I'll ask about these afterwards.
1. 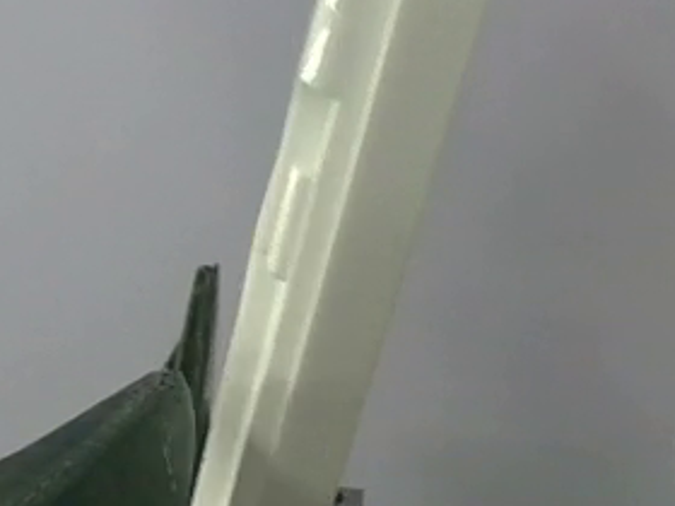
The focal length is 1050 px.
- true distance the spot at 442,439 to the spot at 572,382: 9 cm
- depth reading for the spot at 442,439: 69 cm
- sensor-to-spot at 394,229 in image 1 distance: 14 cm
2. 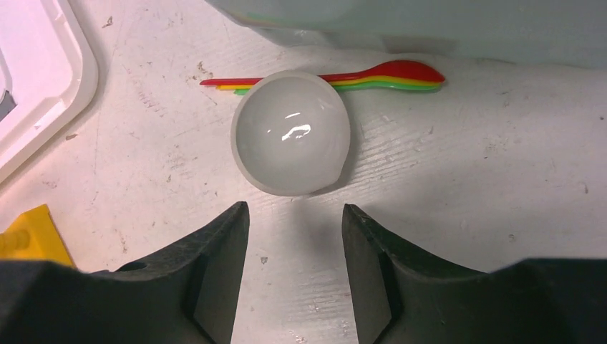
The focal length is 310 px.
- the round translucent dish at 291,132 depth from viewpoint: 18 cm
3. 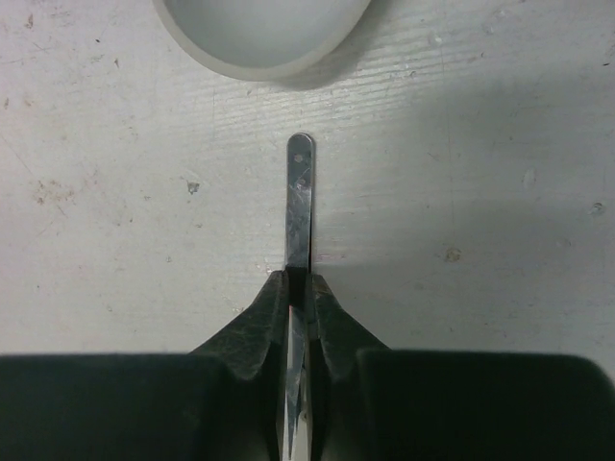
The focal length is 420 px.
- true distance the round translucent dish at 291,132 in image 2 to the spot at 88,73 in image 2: 17 cm
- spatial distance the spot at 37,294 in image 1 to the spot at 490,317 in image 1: 28 cm
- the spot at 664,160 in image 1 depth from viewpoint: 66 cm
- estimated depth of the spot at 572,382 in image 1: 68 cm
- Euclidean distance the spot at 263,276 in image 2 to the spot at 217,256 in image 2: 11 cm
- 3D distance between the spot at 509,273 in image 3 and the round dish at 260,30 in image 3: 11 cm
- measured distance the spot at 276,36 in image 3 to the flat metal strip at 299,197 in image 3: 5 cm
